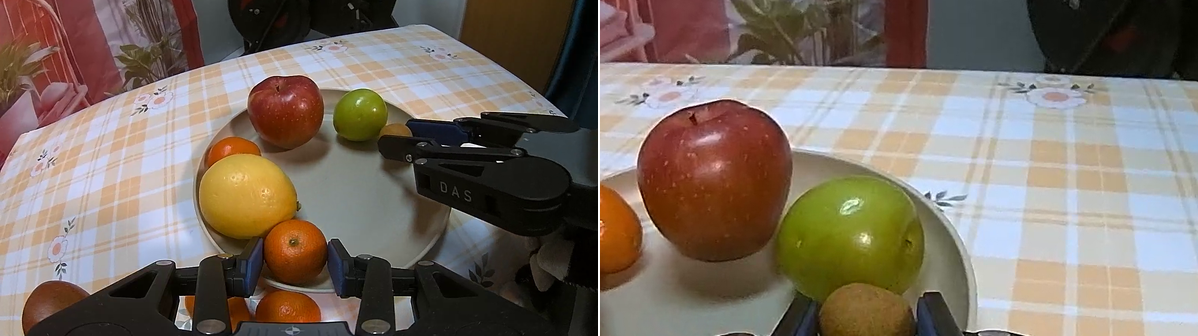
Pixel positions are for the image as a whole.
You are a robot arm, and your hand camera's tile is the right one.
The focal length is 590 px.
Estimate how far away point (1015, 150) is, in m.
0.300
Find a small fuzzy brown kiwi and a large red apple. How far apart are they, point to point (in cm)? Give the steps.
Small fuzzy brown kiwi: pixel (868, 326), depth: about 13.2 cm
Large red apple: pixel (713, 177), depth: about 19.5 cm
Offset in the image plane: about 6.2 cm
Depth offset = 19.5 - 13.2 = 6.3 cm
Total distance = sqrt(offset in the image plane^2 + depth offset^2) = sqrt(6.2^2 + 6.3^2) = 8.8 cm
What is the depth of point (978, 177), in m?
0.280
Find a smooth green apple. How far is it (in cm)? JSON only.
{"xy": [848, 234], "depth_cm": 17.9}
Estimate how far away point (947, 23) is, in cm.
150.9
